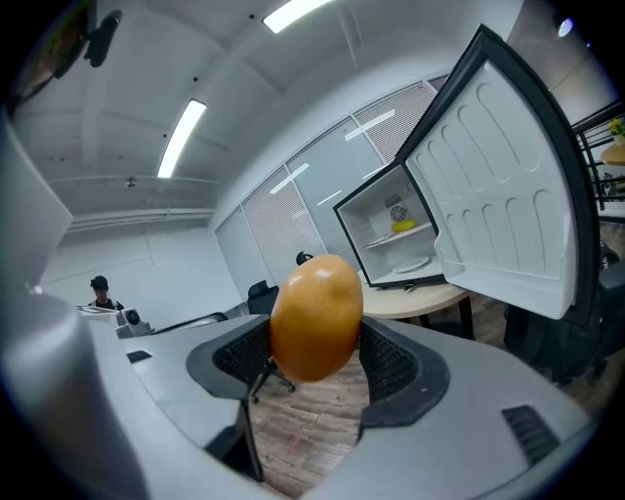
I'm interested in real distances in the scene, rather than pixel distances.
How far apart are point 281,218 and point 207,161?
7.418ft

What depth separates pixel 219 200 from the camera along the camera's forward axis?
2.78 m

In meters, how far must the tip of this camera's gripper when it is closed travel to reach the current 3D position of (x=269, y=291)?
1.76

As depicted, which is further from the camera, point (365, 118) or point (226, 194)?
point (226, 194)

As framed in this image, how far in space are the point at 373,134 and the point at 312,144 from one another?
0.79 meters

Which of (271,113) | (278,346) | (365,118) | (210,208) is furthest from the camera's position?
(210,208)

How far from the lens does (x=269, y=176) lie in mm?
2087

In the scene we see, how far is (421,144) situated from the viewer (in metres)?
0.27

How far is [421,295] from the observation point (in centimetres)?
46.3

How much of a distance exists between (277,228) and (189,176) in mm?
2528

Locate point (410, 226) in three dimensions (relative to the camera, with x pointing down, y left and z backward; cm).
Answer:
(-8.9, -41.5, -56.1)

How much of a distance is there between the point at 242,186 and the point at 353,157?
1.93 metres

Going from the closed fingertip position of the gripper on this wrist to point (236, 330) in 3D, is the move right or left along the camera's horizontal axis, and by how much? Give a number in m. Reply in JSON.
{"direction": "left", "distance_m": 0.031}

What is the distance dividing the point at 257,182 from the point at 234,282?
2.11 m

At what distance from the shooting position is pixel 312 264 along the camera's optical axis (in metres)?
0.09

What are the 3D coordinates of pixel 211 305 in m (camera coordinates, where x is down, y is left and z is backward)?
(1.118, 1.954, -2.384)

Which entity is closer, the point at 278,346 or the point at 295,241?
the point at 278,346

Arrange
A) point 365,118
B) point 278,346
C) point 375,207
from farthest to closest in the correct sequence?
1. point 365,118
2. point 375,207
3. point 278,346

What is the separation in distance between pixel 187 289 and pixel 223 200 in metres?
1.88

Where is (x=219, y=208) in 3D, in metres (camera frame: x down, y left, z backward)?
(-0.824, 2.026, -2.802)

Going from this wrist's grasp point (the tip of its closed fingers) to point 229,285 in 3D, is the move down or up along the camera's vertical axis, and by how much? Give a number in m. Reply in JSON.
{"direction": "down", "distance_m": 0.769}

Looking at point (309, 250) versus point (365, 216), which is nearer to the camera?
point (365, 216)

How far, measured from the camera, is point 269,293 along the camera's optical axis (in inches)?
66.75

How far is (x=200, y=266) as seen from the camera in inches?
100.52

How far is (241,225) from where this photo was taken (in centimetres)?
253.4

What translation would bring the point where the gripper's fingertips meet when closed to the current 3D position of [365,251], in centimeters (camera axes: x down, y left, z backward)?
(-2.9, -27.3, -62.2)

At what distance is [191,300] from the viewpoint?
7.115ft
